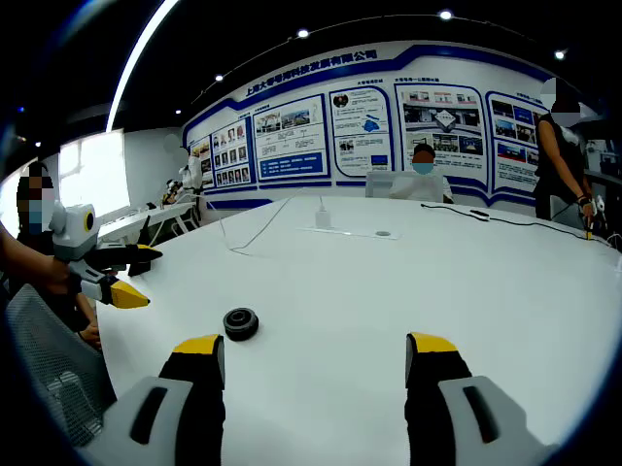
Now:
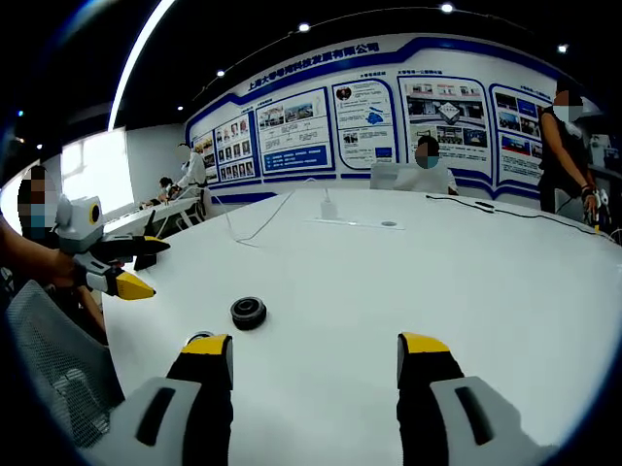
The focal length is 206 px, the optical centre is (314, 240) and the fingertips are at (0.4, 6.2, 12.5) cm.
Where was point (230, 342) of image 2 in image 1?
[221, 343]
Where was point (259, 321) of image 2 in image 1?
[252, 332]
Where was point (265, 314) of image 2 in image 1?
[258, 325]
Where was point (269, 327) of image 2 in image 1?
[263, 337]
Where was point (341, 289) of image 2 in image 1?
[335, 300]
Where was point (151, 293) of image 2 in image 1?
[145, 302]
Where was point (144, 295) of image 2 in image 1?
[138, 304]
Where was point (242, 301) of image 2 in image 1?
[234, 312]
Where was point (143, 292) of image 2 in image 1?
[137, 301]
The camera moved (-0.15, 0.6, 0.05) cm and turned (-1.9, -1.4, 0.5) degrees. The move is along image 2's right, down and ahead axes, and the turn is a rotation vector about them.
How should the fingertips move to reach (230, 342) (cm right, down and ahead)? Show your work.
In image 1: (221, 343)
Lens distortion: too large to triangulate
Depth ≈ 9.3 cm
Right of the camera ≈ -4.5 cm
Down from the camera ≈ 5.4 cm
Offset = (right, down, depth) - fingertips = (-4.5, 5.4, 9.3) - (0.4, 6.2, 12.5) = (-4.9, -0.8, -3.2) cm
Would the fingertips close on that exact spot? maybe
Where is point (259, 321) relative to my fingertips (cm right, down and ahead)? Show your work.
In image 1: (252, 332)
Lens distortion: small
Corrected for the turn = (252, 332) rotated by (1.9, 1.4, -0.5) degrees = (259, 324)
Disparity in y = 324 - 321 = 3 px, too small to triangulate
Depth ≈ 21.7 cm
Right of the camera ≈ -6.3 cm
Down from the camera ≈ 9.3 cm
Offset = (right, down, depth) - fingertips = (-6.3, 9.3, 21.7) - (0.4, 6.2, 12.5) = (-6.7, 3.1, 9.2) cm
Would the fingertips close on that exact spot? no
